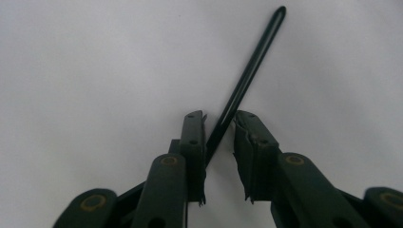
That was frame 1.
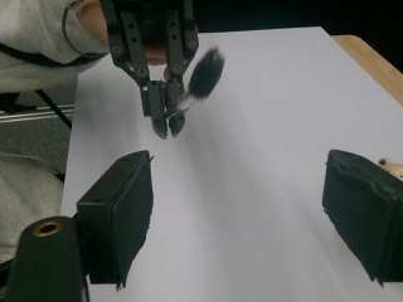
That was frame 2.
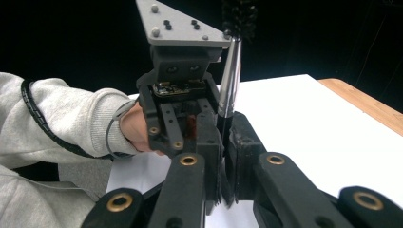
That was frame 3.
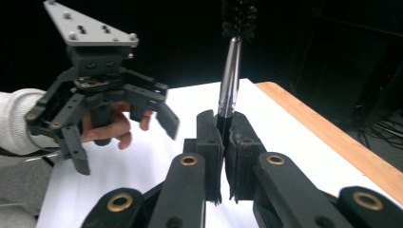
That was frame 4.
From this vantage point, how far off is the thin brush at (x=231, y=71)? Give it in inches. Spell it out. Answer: Three inches.
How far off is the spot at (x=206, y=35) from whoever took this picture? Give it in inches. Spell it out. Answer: Forty-one inches.
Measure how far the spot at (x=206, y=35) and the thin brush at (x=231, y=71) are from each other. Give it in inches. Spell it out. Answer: Forty-one inches.
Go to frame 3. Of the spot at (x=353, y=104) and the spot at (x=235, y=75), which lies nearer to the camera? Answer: The spot at (x=235, y=75).
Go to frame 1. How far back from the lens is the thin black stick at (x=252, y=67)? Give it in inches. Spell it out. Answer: Four inches.
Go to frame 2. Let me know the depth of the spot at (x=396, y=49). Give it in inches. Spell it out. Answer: Fifty-three inches.
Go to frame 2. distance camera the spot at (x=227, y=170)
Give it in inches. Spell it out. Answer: Thirteen inches.
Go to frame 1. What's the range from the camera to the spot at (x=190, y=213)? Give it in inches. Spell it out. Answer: Five inches.
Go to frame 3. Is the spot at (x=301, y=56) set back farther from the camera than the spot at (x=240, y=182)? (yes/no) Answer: Yes.
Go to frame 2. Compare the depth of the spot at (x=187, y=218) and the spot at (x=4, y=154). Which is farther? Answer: The spot at (x=4, y=154).
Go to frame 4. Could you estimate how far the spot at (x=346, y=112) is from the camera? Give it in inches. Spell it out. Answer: Fifty-eight inches.
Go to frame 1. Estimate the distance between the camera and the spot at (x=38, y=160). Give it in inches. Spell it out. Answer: Four inches.
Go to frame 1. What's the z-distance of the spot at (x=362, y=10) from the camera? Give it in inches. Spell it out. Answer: Four inches.
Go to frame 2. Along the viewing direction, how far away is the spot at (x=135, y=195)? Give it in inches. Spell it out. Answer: Three inches.
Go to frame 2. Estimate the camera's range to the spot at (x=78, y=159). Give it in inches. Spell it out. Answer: Thirteen inches.
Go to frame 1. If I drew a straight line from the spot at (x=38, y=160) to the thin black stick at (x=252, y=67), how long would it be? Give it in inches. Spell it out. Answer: Five inches.
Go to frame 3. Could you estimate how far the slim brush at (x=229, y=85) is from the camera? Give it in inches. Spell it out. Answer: Three inches.
